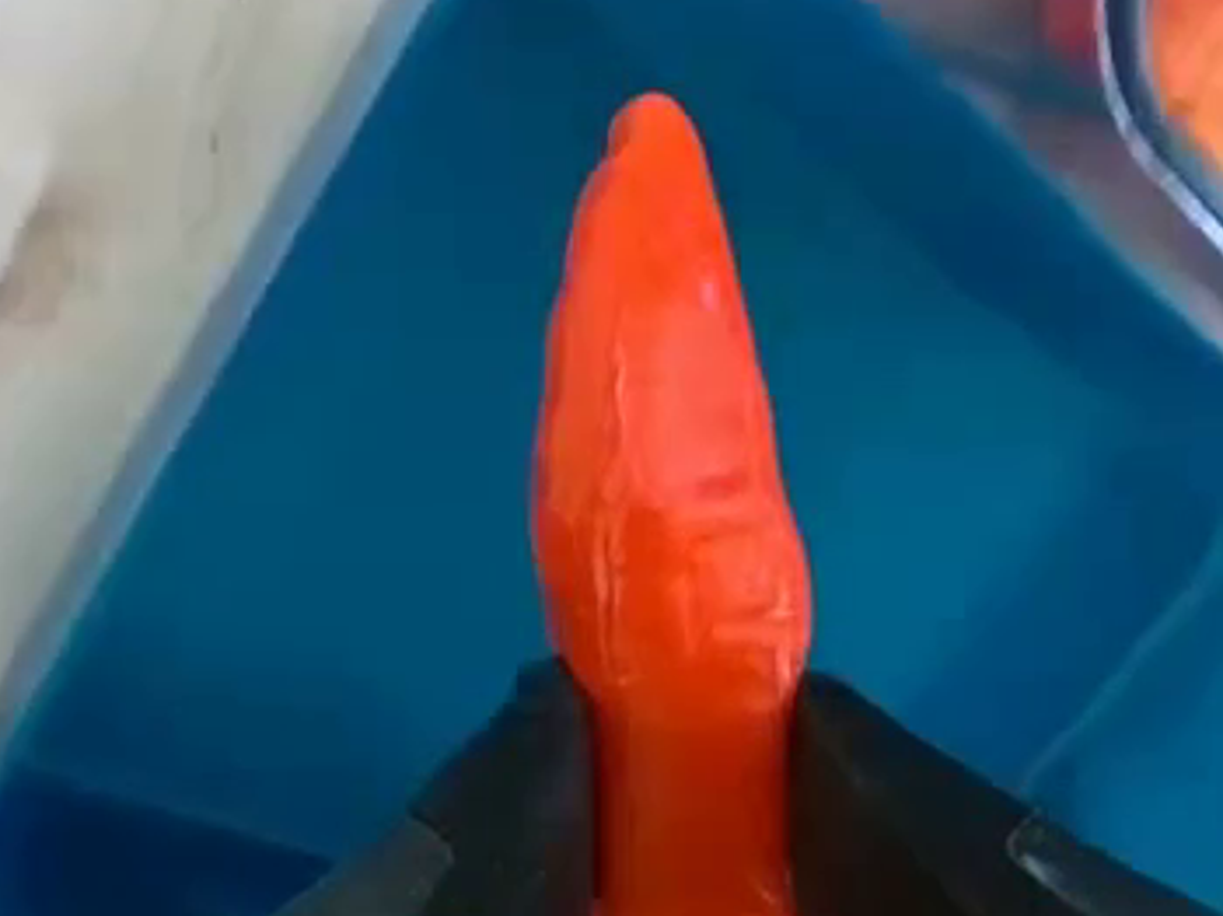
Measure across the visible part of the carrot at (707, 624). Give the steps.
Real size ~ 2.2 cm
Edge pixels: (554, 636), (808, 617)
Size in pixels = sqrt((808 - 554)**2 + (636 - 617)**2) = 255 px
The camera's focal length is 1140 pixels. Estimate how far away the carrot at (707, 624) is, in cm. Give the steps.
Depth = focal length * real size / size in pixels = 1140 * 2.2 / 255 = 9.8 cm
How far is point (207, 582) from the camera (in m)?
0.209
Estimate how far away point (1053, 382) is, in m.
0.246
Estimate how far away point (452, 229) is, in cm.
19.2
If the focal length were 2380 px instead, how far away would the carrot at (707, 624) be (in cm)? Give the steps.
Depth = focal length * real size / size in pixels = 2380 * 2.2 / 255 = 20.5 cm
